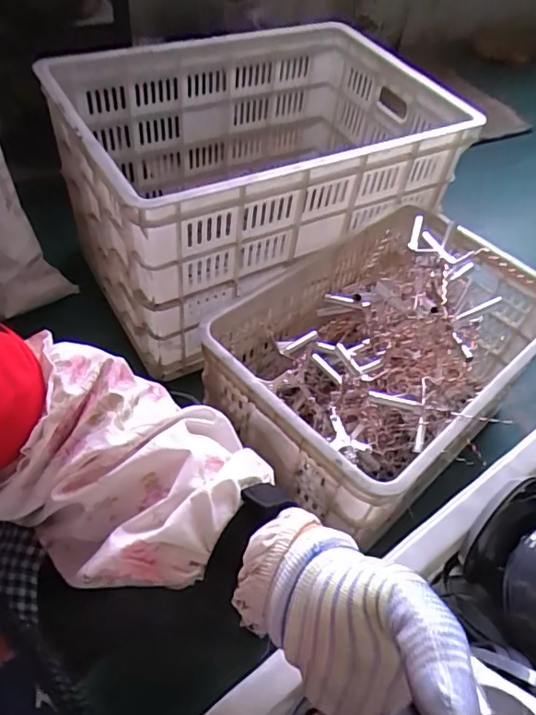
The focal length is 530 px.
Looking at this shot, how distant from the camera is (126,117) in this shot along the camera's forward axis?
1.008 metres

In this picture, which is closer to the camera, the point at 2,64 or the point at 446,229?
the point at 446,229

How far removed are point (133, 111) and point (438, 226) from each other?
60.1 centimetres

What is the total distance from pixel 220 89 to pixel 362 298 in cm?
54.1

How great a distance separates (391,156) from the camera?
0.899 metres

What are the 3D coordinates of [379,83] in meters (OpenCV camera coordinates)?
(0.229, -0.560, 1.092)

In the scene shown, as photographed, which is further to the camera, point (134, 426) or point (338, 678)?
point (134, 426)

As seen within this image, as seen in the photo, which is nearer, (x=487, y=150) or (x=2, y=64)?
(x=2, y=64)

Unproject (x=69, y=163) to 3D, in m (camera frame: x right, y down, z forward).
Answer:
(-0.352, -0.344, 0.947)

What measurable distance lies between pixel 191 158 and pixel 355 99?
37.2 cm

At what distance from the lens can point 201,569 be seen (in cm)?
30.2

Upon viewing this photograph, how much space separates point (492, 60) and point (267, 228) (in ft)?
5.388

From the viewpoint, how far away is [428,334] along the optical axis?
33.71 inches

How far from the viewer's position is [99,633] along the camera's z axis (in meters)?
0.540

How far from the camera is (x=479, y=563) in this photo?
1.710 feet

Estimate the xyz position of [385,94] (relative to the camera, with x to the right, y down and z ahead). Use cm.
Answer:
(25.1, -56.2, 114.3)

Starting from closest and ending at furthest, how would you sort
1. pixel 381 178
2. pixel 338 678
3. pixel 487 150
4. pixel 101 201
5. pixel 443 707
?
1. pixel 443 707
2. pixel 338 678
3. pixel 101 201
4. pixel 381 178
5. pixel 487 150

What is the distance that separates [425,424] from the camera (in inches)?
30.32

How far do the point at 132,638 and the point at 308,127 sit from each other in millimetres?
1069

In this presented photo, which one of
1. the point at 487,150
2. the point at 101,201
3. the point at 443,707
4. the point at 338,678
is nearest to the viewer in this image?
the point at 443,707

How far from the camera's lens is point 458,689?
184mm

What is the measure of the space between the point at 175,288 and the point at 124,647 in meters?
0.495

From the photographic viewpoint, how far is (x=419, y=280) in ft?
2.754
